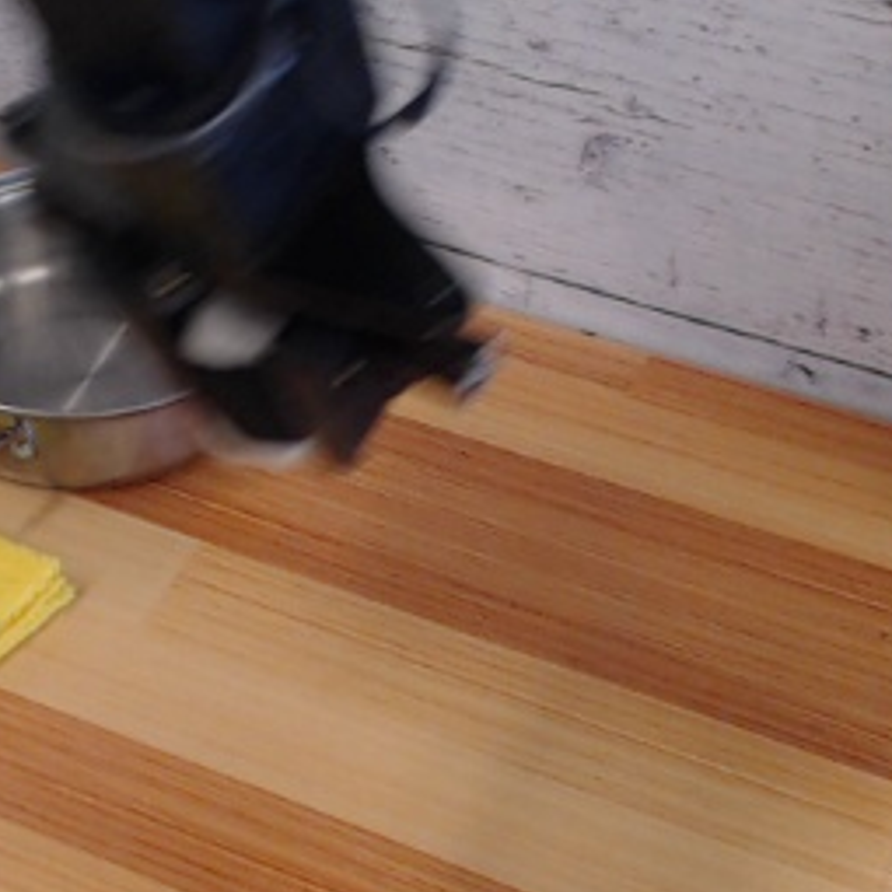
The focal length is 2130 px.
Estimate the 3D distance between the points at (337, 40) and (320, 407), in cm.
7.0
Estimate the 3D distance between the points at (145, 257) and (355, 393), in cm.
4.9
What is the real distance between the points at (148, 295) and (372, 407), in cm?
5.1
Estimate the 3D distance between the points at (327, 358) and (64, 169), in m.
0.062
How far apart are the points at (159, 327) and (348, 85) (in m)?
0.066
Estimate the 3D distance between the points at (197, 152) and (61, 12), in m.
0.033
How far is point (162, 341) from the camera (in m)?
0.422
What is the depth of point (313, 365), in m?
0.387
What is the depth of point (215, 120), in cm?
33.8
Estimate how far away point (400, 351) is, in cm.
38.4
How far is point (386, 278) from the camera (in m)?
0.369
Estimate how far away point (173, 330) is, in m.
0.423
